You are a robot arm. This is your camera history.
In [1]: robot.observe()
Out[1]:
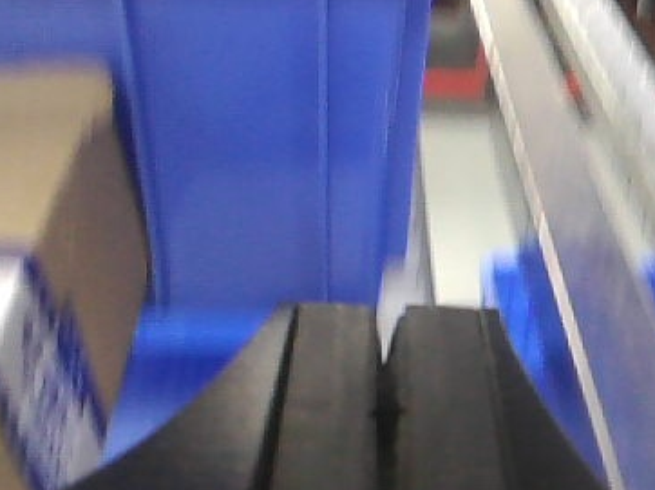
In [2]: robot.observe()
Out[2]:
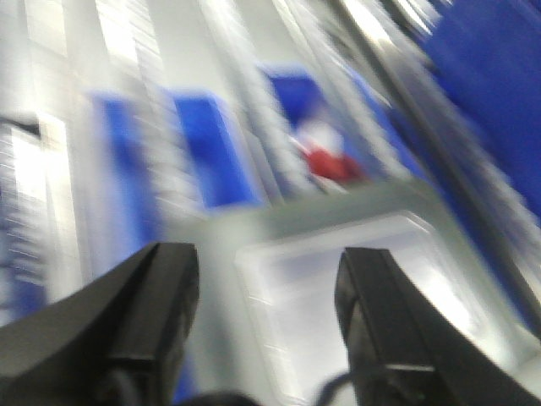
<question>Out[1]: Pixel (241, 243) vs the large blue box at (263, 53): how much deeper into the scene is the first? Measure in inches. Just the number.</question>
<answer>2.4</answer>
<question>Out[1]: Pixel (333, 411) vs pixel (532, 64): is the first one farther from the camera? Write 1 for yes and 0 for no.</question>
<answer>0</answer>
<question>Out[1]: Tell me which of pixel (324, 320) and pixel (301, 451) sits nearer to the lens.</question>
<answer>pixel (301, 451)</answer>
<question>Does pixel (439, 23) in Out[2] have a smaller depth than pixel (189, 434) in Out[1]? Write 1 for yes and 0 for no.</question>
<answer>0</answer>
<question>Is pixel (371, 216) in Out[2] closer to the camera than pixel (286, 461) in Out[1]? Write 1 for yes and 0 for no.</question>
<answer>0</answer>
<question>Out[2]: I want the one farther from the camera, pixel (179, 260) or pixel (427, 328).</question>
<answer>pixel (179, 260)</answer>
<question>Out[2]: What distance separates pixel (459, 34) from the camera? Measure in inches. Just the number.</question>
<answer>25.8</answer>
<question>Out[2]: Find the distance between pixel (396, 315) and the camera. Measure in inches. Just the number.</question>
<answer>3.3</answer>
